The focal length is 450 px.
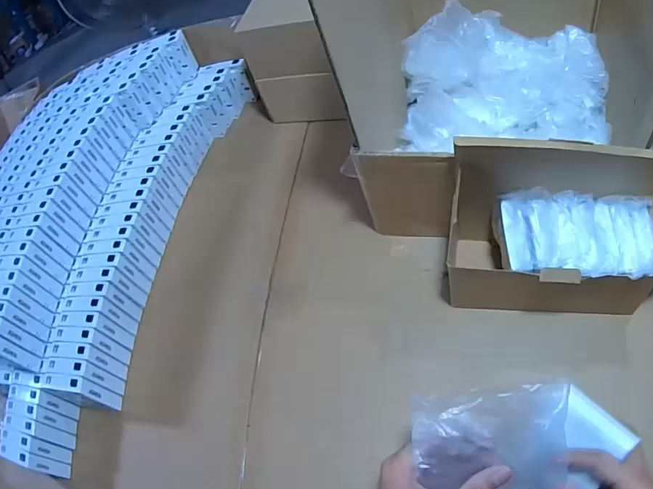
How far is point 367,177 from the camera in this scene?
47.6 centimetres

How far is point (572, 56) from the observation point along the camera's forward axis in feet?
1.672

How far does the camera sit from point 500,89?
1.835ft

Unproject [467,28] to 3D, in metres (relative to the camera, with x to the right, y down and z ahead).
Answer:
(0.171, -0.294, 0.529)

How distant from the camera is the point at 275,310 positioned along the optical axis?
1.816ft

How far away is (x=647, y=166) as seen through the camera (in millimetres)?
353

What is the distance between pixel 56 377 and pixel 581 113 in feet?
2.493

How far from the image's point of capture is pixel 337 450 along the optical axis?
44.3 cm

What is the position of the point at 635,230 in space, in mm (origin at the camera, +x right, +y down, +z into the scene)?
(305, -19, 372)

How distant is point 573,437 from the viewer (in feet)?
0.903

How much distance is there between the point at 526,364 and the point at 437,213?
0.191m

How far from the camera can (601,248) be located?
37.3cm

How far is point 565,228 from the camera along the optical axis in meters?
0.396

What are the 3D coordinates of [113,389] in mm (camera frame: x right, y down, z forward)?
(-299, 181, 534)
